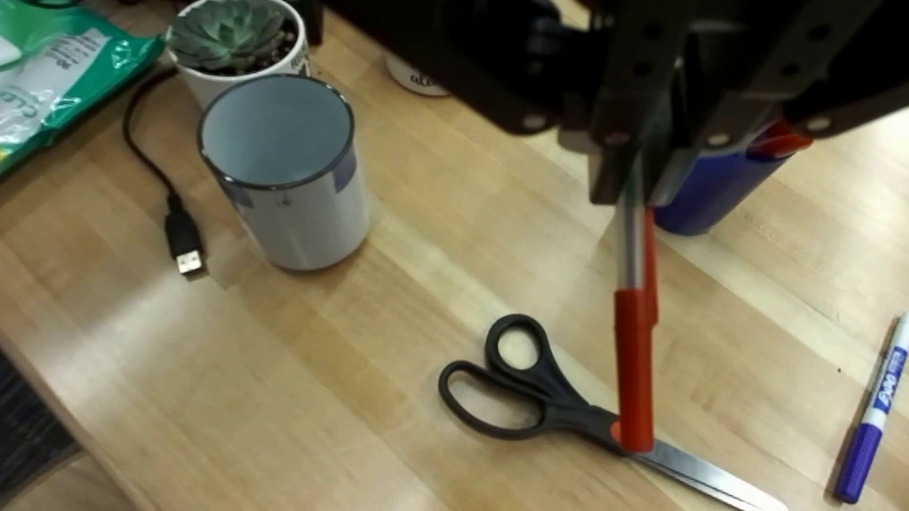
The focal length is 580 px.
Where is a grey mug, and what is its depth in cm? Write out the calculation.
Position in the image: (309, 209)
Edge pixels: (245, 82), (350, 253)
Apparent size = sqrt((350 - 245)**2 + (253 - 82)**2) = 201 px
Real size ~ 11.7 cm
Depth = focal length * real size / apparent size = 580 * 11.7 / 201 = 33.8 cm
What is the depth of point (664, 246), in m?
0.421
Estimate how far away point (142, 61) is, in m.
0.426
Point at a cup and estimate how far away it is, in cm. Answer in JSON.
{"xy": [701, 199], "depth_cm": 37.8}
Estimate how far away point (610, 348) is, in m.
0.379
